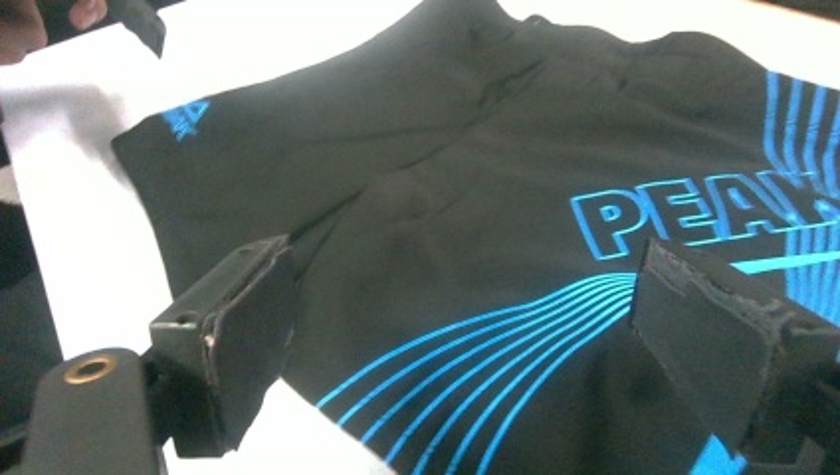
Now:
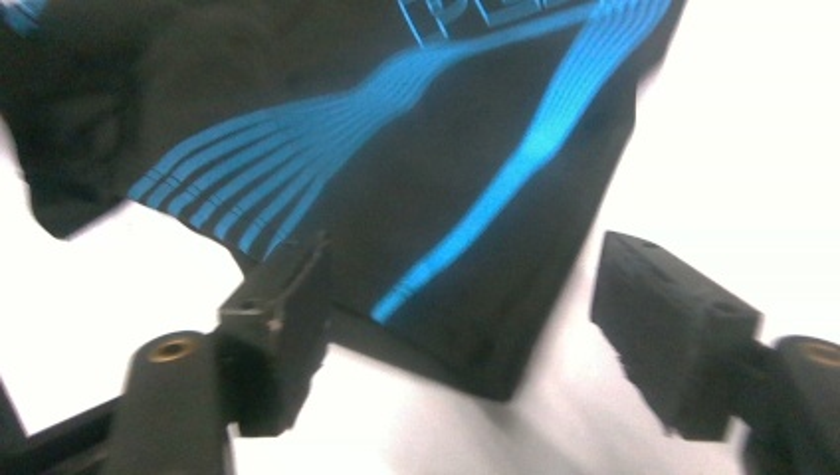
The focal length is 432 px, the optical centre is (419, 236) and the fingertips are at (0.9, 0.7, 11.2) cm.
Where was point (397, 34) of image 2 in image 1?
[573, 247]
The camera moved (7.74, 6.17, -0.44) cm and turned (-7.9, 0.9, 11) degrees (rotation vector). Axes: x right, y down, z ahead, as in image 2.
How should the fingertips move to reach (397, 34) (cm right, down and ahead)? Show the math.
Match in image 1: (573, 247)
Lens distortion: small
With the camera's turn undone = (573, 247) rotated by (7.9, -0.9, -11) degrees = (561, 158)
Disparity in x = 561 - 397 = 164 px
Pixels from centre = 561 - 419 = 142 px
Depth = (focal length * move right - pixels from centre * move ahead) / disparity = (432 * 7.74 - 142 * (-0.44)) / 164 = (3343.68 - (-62.48)) / 164 = 3406.16 / 164 = 20.8 cm
Right of the camera = (x - centre x) * depth / focal length = (397 - 419) * 20.8 / 432 = -1.1 cm
Down from the camera = (y - centre y) * depth / focal length = (34 - 236) * 20.8 / 432 = -9.7 cm
Offset = (right, down, depth) - fingertips = (-1.1, -9.7, 20.8) - (0.9, 0.7, 11.2) = (-2.0, -10.4, 9.6) cm
Between the fingers? no
